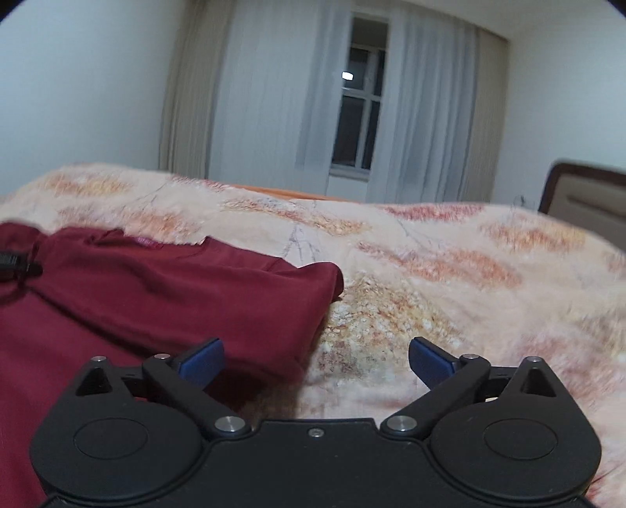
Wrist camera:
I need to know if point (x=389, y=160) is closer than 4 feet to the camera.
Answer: No
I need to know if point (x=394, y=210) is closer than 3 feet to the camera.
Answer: Yes
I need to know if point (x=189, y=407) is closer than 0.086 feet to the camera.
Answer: No
